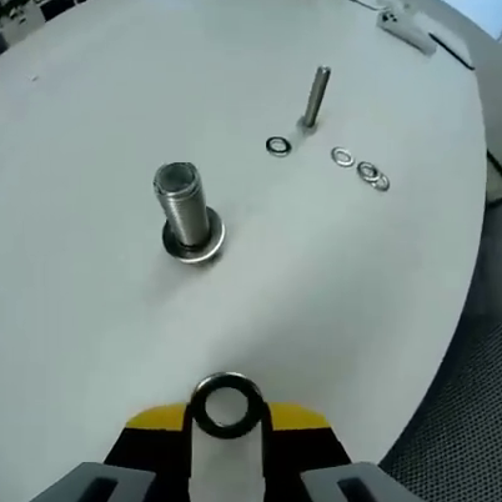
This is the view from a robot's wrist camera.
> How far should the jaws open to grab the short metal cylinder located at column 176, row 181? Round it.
Approx. 2 cm
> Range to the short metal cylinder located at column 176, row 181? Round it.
Approx. 10 cm
